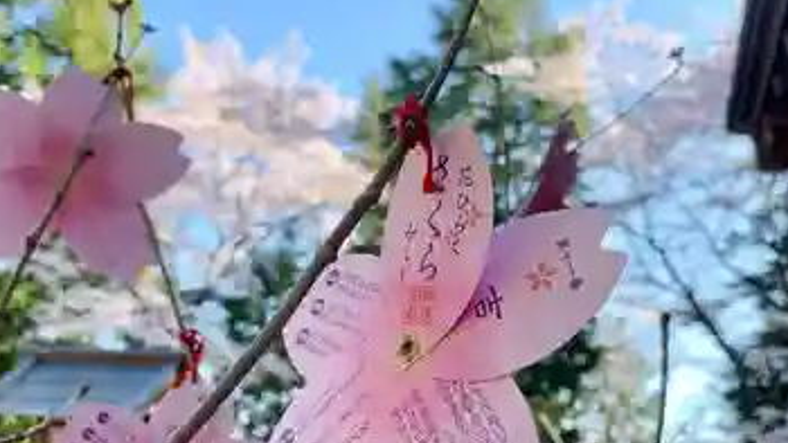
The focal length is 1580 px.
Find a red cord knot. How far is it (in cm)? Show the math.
Location: (417, 136)
Edges: (406, 97), (433, 192)
Span in the image = sqrt((433 - 406)^2 + (192 - 97)^2) = 99 px
True span: about 3.2 cm
Depth = focal length * true span / span in the image = 1580 * 3.2 / 99 = 51.1 cm
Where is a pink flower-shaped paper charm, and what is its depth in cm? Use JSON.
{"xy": [435, 358], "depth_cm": 50.8}
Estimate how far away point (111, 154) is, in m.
0.622
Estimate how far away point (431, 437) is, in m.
0.505
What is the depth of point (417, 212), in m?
0.516
